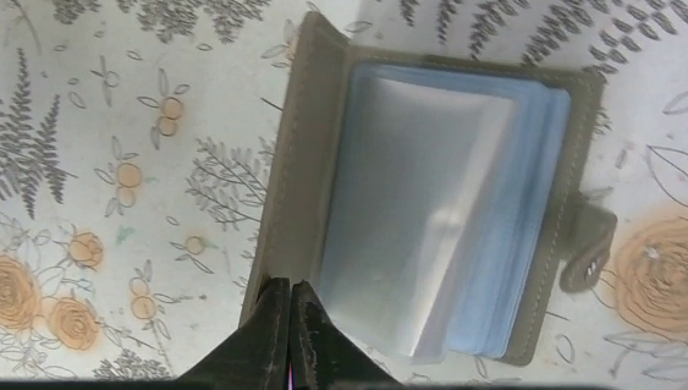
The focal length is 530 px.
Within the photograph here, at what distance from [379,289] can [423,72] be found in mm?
77

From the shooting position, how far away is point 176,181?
0.724 ft

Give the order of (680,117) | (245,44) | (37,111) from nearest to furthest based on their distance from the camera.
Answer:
(680,117) → (245,44) → (37,111)

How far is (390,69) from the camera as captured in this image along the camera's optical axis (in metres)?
0.189

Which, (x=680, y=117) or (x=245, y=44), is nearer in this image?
(x=680, y=117)

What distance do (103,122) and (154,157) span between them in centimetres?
2.9

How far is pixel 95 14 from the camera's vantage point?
0.219 meters

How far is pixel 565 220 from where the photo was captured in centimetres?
19.0

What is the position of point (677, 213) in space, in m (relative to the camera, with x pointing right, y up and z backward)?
(0.109, -0.006, -0.183)

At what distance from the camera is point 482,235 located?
0.188 metres

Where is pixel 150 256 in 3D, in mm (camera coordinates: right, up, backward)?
(-87, -27, -228)

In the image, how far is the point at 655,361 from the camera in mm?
190

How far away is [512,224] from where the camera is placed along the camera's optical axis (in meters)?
0.188

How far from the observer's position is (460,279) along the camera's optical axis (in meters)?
0.186

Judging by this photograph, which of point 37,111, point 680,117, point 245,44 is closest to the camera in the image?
point 680,117

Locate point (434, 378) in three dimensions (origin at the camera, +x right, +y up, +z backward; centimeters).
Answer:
(3.5, -7.2, -20.8)

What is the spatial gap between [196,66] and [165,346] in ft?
0.411

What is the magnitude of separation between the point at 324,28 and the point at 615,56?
9.6 cm

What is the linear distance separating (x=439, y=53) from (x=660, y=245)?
0.099 metres

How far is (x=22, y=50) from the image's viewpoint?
0.229 meters

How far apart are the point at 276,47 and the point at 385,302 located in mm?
105

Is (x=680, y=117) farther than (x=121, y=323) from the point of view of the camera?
No

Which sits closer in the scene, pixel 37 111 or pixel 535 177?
pixel 535 177
